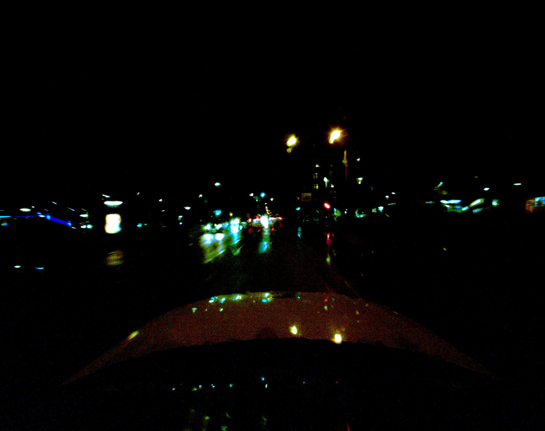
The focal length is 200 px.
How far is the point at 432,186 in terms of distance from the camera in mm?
52921

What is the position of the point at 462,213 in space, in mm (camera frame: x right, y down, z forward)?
(31187, -113, 34178)

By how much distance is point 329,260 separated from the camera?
258 inches

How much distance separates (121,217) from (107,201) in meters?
4.32

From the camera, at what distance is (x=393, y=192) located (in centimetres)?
6057

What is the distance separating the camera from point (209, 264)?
256 inches

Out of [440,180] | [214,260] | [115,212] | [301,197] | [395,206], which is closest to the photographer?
[214,260]

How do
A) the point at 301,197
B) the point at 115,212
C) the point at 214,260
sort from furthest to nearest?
the point at 301,197 > the point at 115,212 > the point at 214,260

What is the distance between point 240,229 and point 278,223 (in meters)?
12.7

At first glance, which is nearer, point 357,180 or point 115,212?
point 115,212

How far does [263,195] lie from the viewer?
38.2 m

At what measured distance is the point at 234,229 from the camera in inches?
1074

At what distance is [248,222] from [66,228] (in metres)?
20.5

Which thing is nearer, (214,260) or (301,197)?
(214,260)

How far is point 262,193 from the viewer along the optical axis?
38.1 metres

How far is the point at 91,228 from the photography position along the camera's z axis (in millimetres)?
36724

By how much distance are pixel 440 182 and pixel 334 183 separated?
2814 centimetres

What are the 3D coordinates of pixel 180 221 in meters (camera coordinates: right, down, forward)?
(-18.43, 1.42, 39.11)

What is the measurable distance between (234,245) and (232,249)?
1466 millimetres

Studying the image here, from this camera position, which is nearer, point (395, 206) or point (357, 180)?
point (357, 180)

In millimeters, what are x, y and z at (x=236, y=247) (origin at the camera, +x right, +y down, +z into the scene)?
(-1923, 1578, 9726)

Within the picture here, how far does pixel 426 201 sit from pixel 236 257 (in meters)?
66.4

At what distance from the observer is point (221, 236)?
23236mm
